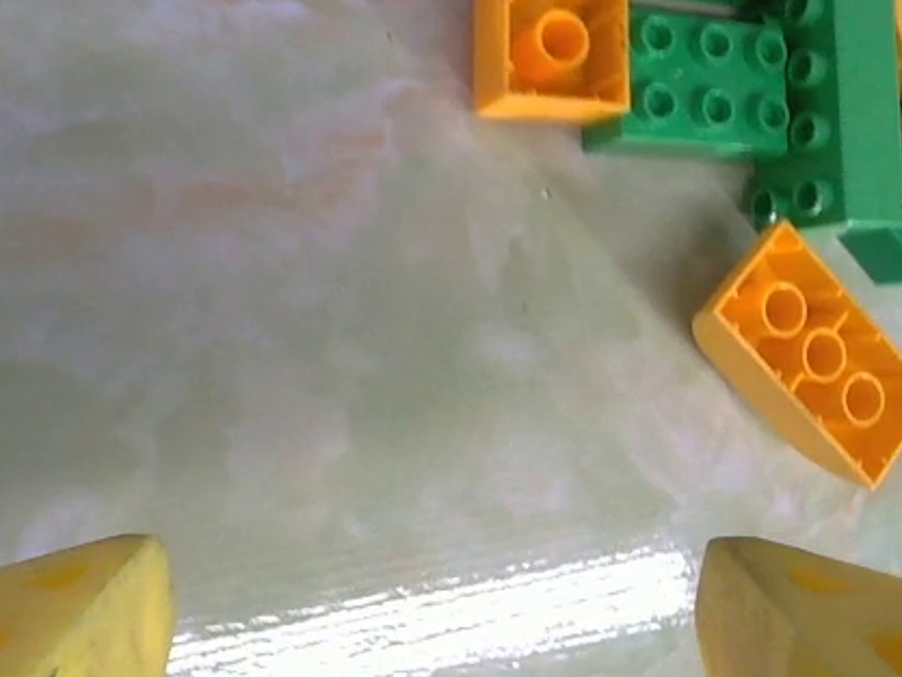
Can you tell me whether the single-stud orange brick seen at (x=550, y=57) is within 10 cm of the gripper's fingertips in a straight line? True or false? false
Is the tool center point of the end effector to the right of the green brick seen at (x=706, y=72)? True or false? false
I need the gripper to get away from the green brick seen at (x=706, y=72). In the image, should it go down or up? down
